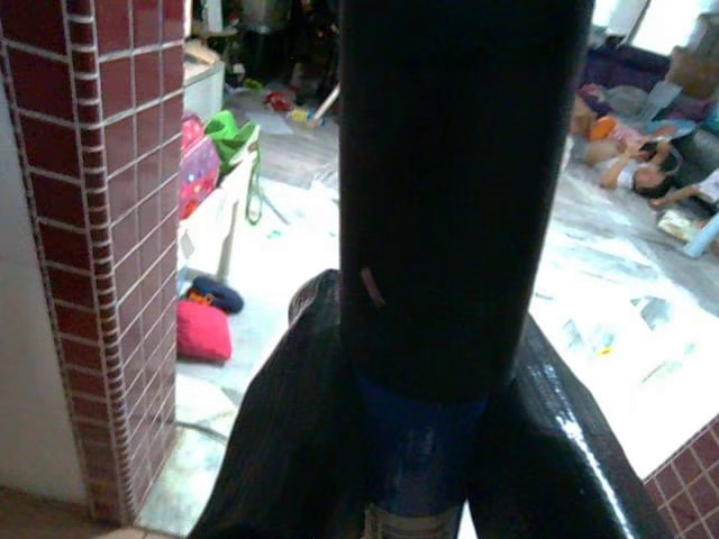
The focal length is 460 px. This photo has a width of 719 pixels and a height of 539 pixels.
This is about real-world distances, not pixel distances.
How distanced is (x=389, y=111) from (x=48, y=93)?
394 mm

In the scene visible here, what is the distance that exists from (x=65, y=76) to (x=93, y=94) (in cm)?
2.0

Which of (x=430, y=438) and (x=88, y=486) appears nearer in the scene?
(x=430, y=438)

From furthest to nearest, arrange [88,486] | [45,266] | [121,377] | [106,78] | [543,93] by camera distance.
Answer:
[88,486], [121,377], [45,266], [106,78], [543,93]

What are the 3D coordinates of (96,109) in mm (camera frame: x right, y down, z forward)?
(-206, -120, 360)

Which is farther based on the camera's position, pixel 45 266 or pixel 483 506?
pixel 45 266

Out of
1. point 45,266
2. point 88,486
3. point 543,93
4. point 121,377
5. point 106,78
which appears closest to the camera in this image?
point 543,93

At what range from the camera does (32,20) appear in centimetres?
32.1

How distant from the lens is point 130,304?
521mm

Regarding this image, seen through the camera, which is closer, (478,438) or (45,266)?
(478,438)

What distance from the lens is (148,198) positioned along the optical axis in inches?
19.47

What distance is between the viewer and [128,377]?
571 millimetres

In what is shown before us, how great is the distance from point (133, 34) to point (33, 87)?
0.09 metres

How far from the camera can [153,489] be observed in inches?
31.36

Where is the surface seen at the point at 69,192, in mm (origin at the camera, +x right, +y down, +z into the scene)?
(-251, -60, 397)

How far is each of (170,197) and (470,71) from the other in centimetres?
55.6

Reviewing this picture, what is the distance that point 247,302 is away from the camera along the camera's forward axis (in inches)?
48.18

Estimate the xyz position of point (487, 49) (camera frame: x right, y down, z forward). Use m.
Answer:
(0.015, -0.024, 0.052)

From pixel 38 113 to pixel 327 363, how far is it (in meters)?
0.41

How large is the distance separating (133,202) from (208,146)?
42.7 cm

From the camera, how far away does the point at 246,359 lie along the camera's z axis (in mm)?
1065

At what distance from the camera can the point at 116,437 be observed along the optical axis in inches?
23.74

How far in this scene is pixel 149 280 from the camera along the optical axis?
0.55 metres
